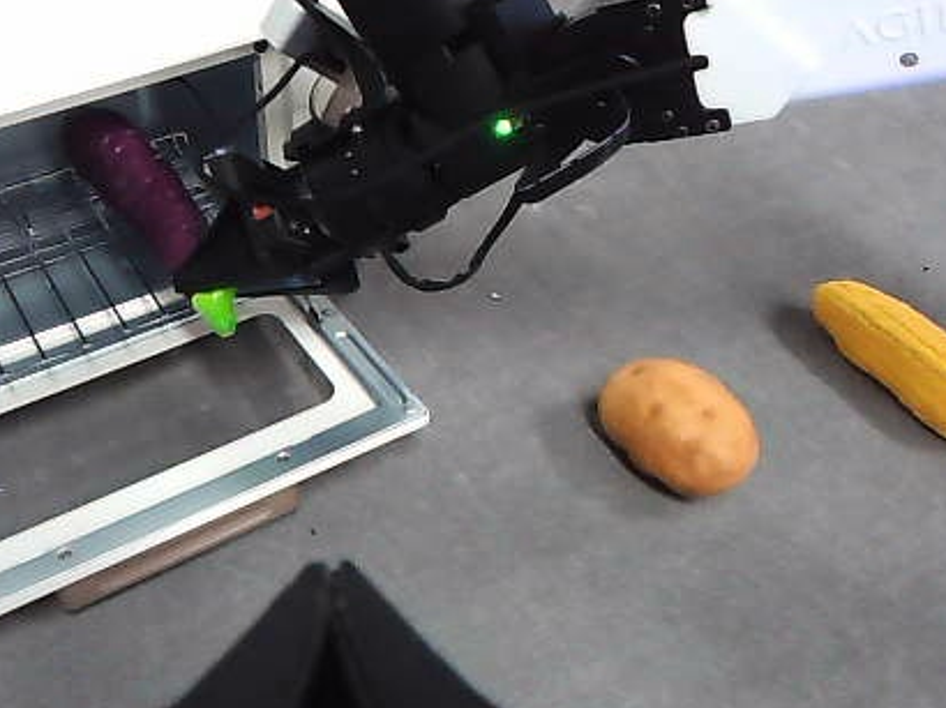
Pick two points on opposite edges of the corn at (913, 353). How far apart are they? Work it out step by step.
Real size ≈ 4.4 cm
Endpoints: (889, 387), (935, 323)
Size in the image = √((935 - 889)² + (387 - 323)²) = 79 px
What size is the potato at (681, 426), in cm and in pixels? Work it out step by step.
Real size ≈ 8.8 cm
Endpoints: (622, 367), (738, 483)
Size in the image = √((738 - 622)² + (483 - 367)²) = 164 px
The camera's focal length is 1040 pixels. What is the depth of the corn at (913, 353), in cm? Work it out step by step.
Distance from the camera = focal length · real size / size in the image = 1040 · 4.4 / 79 = 57.9 cm
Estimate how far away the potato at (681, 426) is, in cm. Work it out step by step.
Distance from the camera = focal length · real size / size in the image = 1040 · 8.8 / 164 = 55.8 cm
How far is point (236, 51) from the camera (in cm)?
53.5
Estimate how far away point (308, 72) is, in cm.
57.1
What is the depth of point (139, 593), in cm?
55.1
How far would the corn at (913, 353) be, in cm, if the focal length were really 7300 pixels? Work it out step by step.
Distance from the camera = focal length · real size / size in the image = 7300 · 4.4 / 79 = 406.6 cm
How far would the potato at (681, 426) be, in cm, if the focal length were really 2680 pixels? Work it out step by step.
Distance from the camera = focal length · real size / size in the image = 2680 · 8.8 / 164 = 143.8 cm
